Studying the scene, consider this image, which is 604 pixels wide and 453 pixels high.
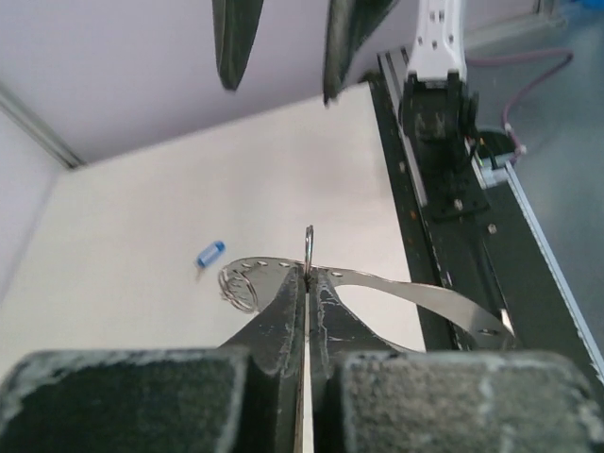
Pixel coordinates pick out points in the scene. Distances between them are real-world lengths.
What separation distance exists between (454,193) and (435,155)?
0.057 m

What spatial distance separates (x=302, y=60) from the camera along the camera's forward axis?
0.788 m

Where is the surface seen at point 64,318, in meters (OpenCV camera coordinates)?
(-0.380, 0.147, 0.654)

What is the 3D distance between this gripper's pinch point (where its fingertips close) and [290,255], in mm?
436

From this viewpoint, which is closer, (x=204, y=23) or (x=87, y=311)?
(x=87, y=311)

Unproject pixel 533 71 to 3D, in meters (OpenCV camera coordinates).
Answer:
(0.369, -0.247, 0.632)

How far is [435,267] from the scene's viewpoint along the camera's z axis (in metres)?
0.498

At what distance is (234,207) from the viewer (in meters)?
0.677

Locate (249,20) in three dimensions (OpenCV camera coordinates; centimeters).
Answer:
(-2.1, -8.2, 16.1)

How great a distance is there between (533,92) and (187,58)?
60.6cm

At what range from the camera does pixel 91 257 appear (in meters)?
0.721

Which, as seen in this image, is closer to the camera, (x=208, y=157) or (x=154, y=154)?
(x=208, y=157)

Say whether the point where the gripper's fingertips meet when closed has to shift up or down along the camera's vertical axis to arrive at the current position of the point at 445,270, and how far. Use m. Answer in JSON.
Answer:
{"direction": "down", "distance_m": 0.035}

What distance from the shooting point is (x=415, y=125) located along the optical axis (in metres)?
0.485

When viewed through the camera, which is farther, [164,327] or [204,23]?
[204,23]

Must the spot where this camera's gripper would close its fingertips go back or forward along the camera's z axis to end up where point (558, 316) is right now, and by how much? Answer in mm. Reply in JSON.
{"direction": "forward", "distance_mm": 267}

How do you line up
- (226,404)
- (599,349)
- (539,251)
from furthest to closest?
(539,251)
(599,349)
(226,404)

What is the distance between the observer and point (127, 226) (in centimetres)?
73.6

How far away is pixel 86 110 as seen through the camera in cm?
85.9

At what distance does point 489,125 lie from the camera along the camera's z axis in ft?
1.955

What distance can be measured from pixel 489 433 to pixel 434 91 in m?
0.487

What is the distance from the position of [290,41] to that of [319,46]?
0.056 m

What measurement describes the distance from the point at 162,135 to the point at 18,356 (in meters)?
0.509

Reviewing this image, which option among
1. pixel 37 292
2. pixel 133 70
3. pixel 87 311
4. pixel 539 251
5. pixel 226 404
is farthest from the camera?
pixel 133 70

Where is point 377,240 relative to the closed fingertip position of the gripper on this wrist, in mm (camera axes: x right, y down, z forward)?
(101, 0, 401)

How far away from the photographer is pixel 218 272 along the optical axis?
608mm
